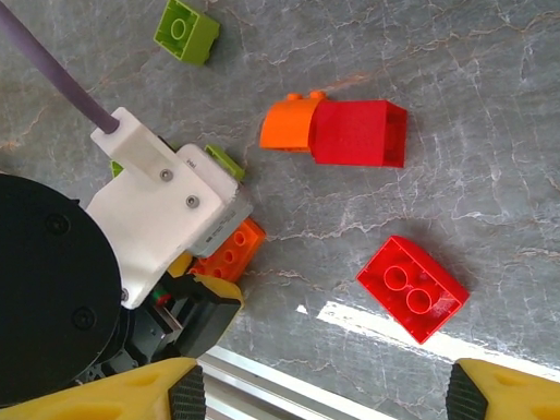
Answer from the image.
Which side of the small lime lego at (x=186, y=30), left or right from the camera's view, is nearer to the red lego at (x=412, y=289) for a hand to reach in? Answer: right
If the small lime lego at (x=186, y=30) were stacked directly on top of the red lego at (x=412, y=289), which way would the small lime lego at (x=186, y=30) have to shift sideways in the image: left or right? Answer: right
